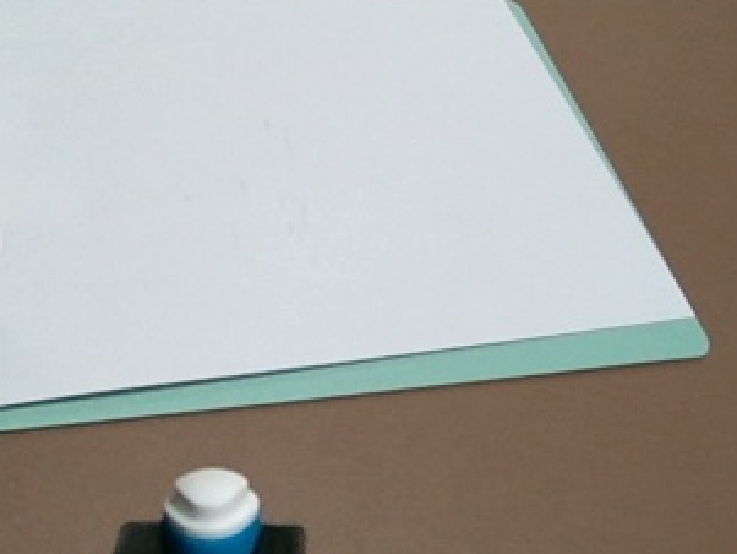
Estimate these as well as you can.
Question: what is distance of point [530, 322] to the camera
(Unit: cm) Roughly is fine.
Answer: 38 centimetres

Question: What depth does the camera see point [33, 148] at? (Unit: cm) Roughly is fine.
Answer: 35 centimetres

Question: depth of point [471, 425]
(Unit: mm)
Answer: 346 millimetres

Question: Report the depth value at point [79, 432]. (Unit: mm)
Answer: 293 millimetres

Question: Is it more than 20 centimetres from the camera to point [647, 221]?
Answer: Yes

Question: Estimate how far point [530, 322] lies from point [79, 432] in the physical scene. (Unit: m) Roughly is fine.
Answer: 0.18 metres

